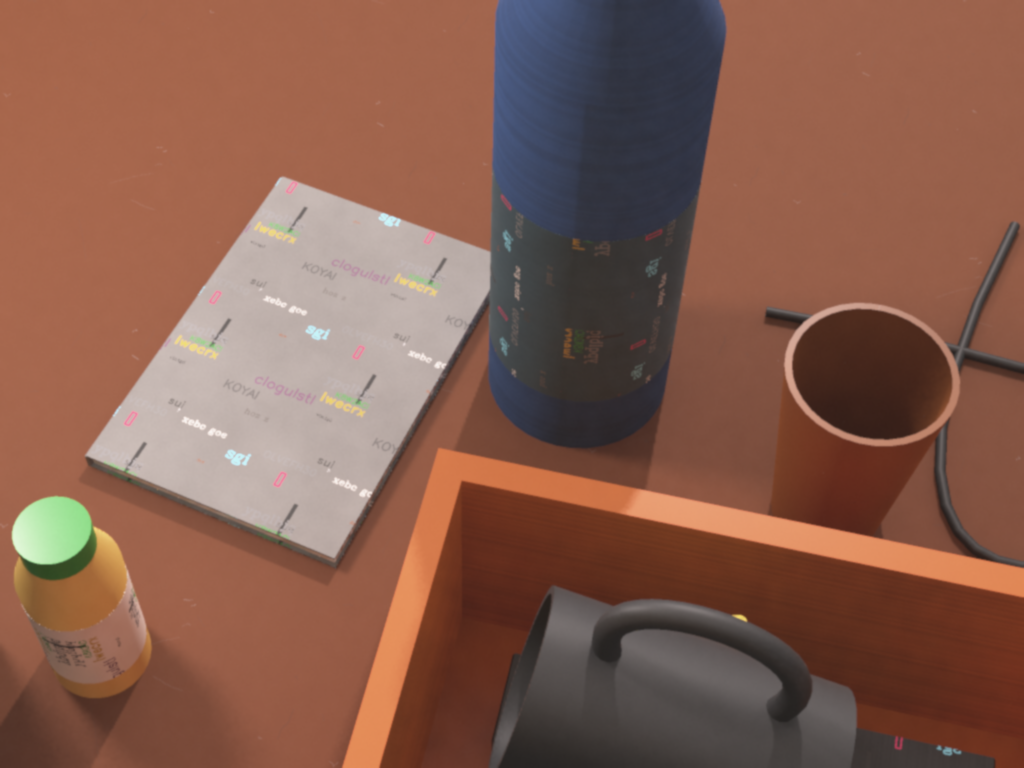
Operator: Looking at this photo, what's the depth of the cup located at 863,396? Tell me briefly.
Robot: Approximately 759mm.
Operator: depth check: the bottle located at 79,599 vs the mug located at 665,693, which is farther
Tell me briefly.
Robot: The bottle is further away.
Operator: checking depth order, pixel 832,562 or the book located at 300,370 nearer the camera? Tell me briefly.
Robot: Pixel 832,562.
Operator: Give me the direct distance from the book located at 300,370 to the mug located at 665,693. Tell me briefly.
Robot: I get 315mm.
Operator: Tell me the distance between the camera and pixel 263,721. Tell me briefly.
Robot: About 722mm from the camera.
Operator: Does pixel 645,80 fall at a range of less than 800mm from the camera? Write 1 for yes and 0 for no.
Robot: 1
